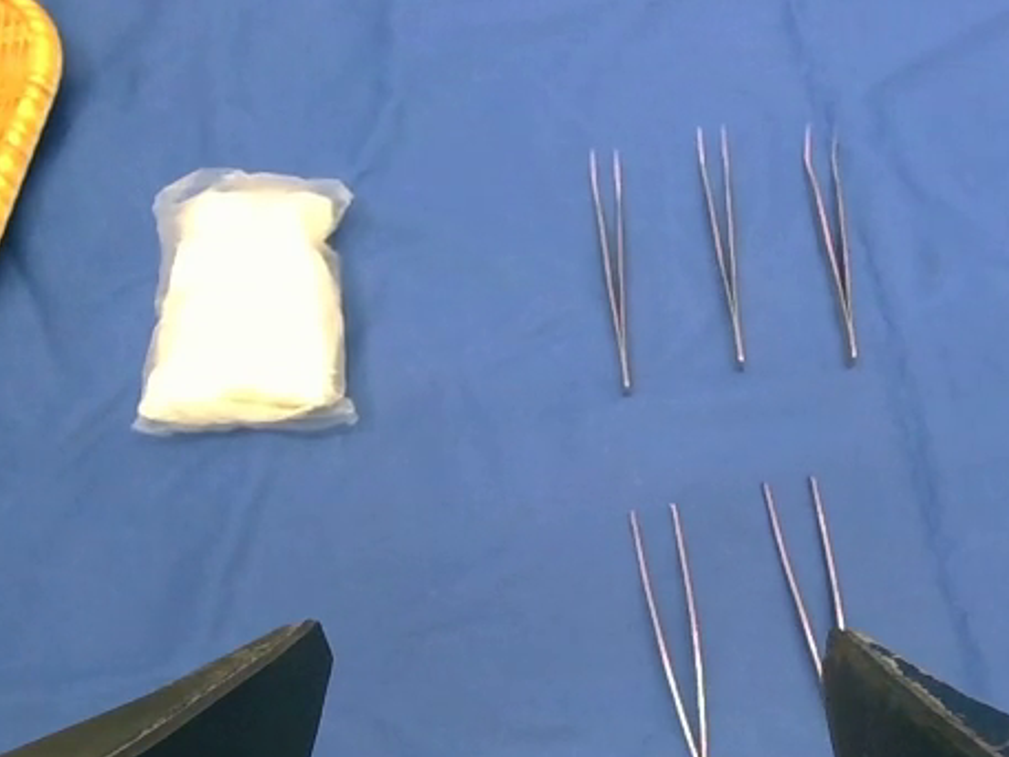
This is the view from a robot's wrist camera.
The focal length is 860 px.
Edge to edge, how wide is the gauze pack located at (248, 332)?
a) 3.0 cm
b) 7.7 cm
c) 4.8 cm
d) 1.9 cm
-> b) 7.7 cm
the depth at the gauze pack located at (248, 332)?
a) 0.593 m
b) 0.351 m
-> b) 0.351 m
